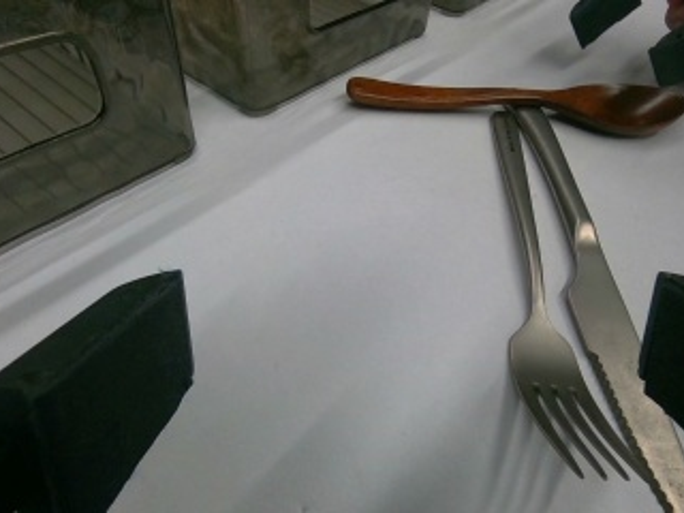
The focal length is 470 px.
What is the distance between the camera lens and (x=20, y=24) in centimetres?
13.5

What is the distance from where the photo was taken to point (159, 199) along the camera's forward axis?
0.629ft

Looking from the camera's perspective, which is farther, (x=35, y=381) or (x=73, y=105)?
(x=73, y=105)

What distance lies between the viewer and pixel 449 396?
14.5 centimetres

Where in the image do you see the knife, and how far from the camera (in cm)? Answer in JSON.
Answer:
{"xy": [614, 353], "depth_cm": 15.5}

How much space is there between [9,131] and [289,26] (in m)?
0.119

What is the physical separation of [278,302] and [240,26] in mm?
119

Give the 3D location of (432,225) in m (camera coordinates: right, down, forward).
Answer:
(0.038, -0.013, 0.192)

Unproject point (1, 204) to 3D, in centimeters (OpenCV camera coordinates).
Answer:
(-11.1, -1.7, 15.9)

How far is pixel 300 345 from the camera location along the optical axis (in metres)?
0.154

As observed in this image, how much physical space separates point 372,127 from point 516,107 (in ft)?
0.261

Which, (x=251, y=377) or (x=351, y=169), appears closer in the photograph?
(x=251, y=377)

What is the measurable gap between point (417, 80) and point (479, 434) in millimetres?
202

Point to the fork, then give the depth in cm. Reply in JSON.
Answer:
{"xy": [550, 370], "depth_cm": 14.8}

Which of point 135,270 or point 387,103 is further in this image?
point 387,103

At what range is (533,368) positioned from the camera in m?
0.148

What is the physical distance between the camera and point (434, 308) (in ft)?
0.545

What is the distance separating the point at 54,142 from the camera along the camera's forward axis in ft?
0.525

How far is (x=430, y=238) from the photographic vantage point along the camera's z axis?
188 millimetres
